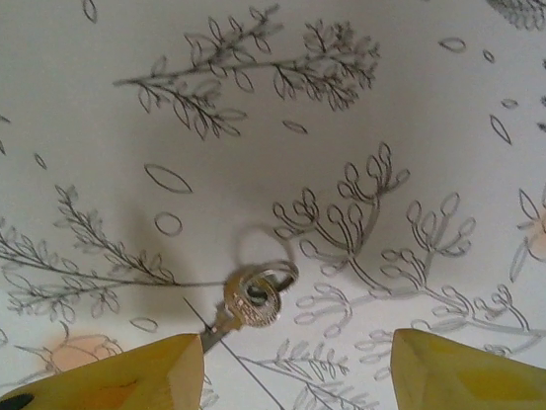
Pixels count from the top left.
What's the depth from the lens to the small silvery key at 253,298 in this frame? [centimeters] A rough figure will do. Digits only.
10

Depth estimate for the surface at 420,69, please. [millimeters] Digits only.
84

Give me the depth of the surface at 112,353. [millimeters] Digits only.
106

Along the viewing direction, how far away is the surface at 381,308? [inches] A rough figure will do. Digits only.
4

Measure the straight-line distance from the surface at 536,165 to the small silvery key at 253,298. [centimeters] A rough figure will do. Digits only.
8

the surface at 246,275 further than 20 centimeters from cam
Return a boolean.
False

